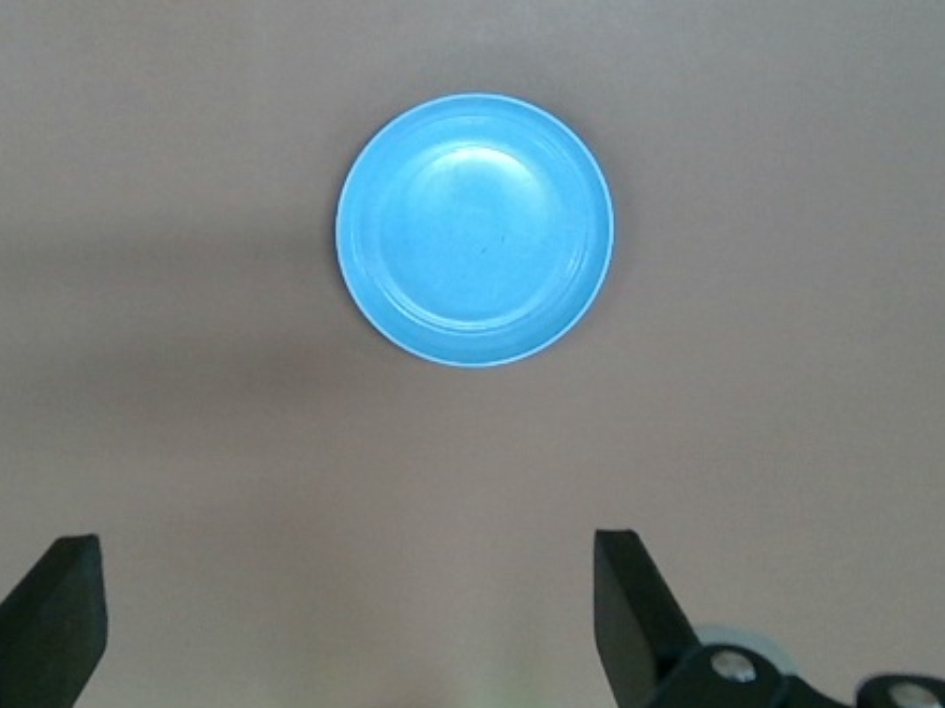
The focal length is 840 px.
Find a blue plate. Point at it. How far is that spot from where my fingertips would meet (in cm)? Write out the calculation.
Where the fingertips would meet: pixel (348, 547), depth ≈ 16.4 cm
Blue plate: pixel (476, 209), depth ≈ 61.2 cm
Forward = object depth - fingertip depth = 61.2 - 16.4 = 44.8 cm
Right of the fingertips ≈ 6.5 cm
Down from the fingertips ≈ -8.5 cm
Total distance = √(forward² + right² + down²) = √(44.8² + 6.5² + (-8.5)²) = 46.1 cm
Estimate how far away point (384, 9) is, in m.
0.592
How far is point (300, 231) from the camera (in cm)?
62.0
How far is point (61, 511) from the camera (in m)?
0.660
